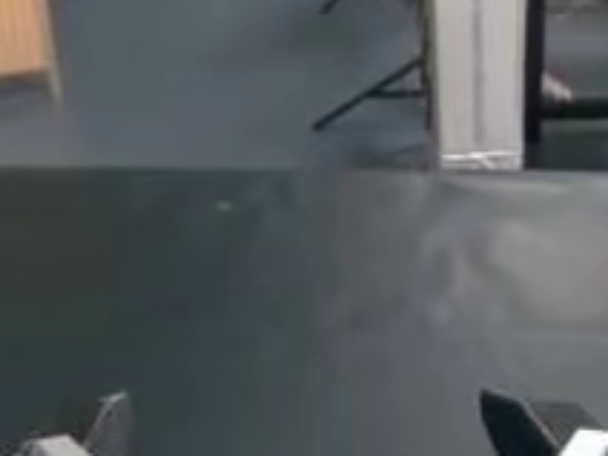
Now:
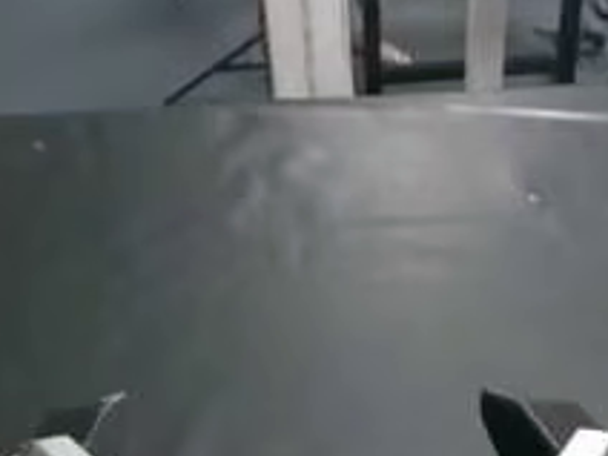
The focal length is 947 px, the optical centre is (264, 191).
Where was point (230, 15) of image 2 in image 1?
[384, 39]
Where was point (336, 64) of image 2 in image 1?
[508, 109]
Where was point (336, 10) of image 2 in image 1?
[512, 52]
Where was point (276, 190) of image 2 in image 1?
[483, 278]
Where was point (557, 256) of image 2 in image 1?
out of view
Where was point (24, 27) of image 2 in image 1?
[177, 41]
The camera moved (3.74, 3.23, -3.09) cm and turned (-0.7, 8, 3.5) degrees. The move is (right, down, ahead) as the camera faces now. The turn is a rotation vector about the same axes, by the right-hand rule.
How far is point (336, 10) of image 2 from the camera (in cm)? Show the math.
Same point in image 1: (512, 52)
Lens distortion: small
Without the rotation = (512, 52) rotated by (0.7, -8, -3.5) degrees = (366, 33)
Parallax in x = 366 - 336 = 30 px
Pixels from centre = 366 - 264 = 102 px
Depth = (focal length * move right - pixels from centre * move ahead) / parallax = (947 * 3.74 - 102 * (-3.09)) / 30 = (3541.78 - (-315.18)) / 30 = 3856.96 / 30 = 128.6 cm
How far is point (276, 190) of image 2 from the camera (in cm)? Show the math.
Same point in image 1: (483, 278)
Lens distortion: small
Without the rotation = (483, 278) rotated by (0.7, -8, -3.5) degrees = (352, 255)
Parallax in x = 352 - 276 = 76 px
Pixels from centre = 352 - 264 = 88 px
Depth = (focal length * move right - pixels from centre * move ahead) / parallax = (947 * 3.74 - 88 * (-3.09)) / 76 = (3541.78 - (-271.92)) / 76 = 3813.7 / 76 = 50.2 cm
